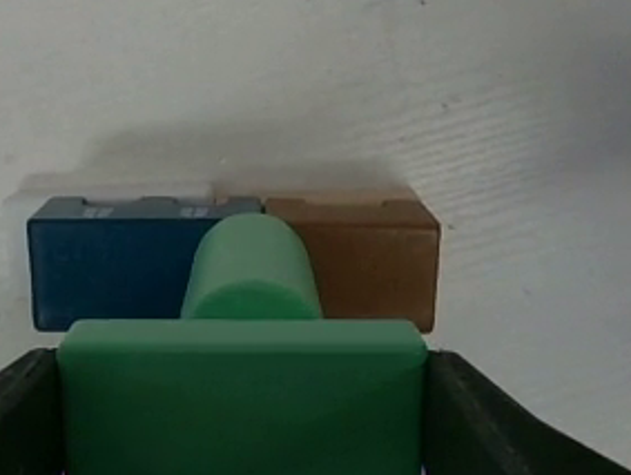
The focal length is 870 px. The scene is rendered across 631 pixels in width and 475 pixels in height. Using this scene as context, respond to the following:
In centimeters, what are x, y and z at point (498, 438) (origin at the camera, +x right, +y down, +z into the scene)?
(2.1, 2.3, 10.0)

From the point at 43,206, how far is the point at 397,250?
9.8cm

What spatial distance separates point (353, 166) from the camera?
0.273 m

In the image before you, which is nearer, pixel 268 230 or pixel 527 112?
pixel 268 230

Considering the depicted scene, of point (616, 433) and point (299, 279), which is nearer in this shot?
point (299, 279)

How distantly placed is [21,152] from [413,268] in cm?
12.2

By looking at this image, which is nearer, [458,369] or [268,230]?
[458,369]

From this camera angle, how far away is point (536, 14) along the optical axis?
26.4 centimetres

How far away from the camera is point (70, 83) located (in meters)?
0.255

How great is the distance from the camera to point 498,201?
0.907ft

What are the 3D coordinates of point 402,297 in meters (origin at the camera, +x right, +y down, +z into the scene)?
(0.023, 0.016, 0.228)

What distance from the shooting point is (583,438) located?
29.7 cm

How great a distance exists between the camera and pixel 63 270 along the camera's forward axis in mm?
222

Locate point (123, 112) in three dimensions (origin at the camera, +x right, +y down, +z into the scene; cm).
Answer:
(-5.8, -3.7, 26.1)

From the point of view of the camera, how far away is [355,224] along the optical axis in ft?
0.739

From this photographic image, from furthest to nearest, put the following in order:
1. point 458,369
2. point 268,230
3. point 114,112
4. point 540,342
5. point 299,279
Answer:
point 540,342
point 114,112
point 268,230
point 299,279
point 458,369

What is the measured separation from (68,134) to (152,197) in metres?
0.033

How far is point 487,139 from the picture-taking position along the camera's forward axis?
27.2cm

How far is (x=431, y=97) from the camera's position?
0.882 ft

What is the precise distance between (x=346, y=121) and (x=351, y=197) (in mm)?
26

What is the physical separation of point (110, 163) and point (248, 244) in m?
0.090

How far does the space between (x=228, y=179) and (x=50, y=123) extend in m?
0.056

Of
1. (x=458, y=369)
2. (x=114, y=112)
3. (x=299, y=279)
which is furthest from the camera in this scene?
(x=114, y=112)
